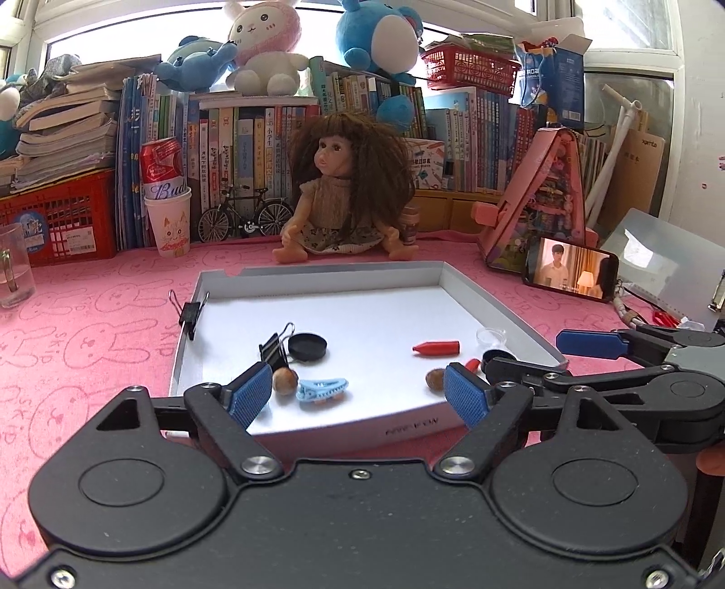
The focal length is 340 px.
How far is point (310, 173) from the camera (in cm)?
50.4
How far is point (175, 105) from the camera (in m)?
0.43
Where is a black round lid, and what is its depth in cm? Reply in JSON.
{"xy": [307, 347], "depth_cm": 27.8}
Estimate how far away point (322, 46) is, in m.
0.56
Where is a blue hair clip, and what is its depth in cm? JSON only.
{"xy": [323, 388], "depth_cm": 22.9}
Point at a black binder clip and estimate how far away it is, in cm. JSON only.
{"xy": [274, 349], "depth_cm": 26.0}
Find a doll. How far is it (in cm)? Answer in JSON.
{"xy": [349, 190], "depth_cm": 49.0}
